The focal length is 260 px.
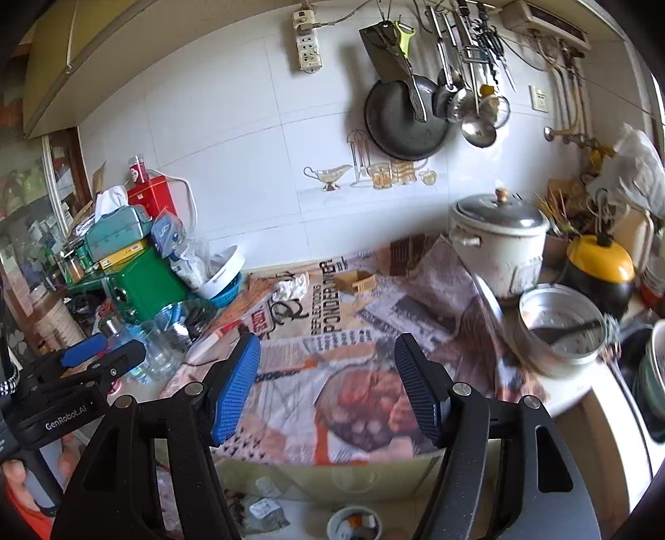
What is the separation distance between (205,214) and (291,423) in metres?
0.646

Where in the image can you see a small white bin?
(353,526)

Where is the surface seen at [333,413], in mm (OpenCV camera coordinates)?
(12, 229, 378)

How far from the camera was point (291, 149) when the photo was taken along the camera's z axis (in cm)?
62.5

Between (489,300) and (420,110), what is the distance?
0.438 metres

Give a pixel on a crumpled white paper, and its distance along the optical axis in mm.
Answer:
(293,287), 689 mm

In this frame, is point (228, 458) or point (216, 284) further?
point (216, 284)

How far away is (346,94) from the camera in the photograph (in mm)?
539

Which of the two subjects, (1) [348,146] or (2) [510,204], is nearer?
(2) [510,204]

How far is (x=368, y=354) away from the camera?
47.6cm

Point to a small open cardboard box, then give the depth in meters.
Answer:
(355,281), 0.688 meters

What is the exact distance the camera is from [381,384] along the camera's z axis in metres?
0.411

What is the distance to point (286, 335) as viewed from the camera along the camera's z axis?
57.1cm

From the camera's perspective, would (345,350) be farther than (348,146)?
No

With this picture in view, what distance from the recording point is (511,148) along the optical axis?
0.551 metres

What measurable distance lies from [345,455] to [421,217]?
63.2 centimetres

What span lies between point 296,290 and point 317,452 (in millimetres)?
433

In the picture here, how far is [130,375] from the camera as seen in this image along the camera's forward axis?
0.474 meters

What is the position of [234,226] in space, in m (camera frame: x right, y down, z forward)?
(-0.279, -0.149, 0.742)

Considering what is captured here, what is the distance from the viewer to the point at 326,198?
690 millimetres
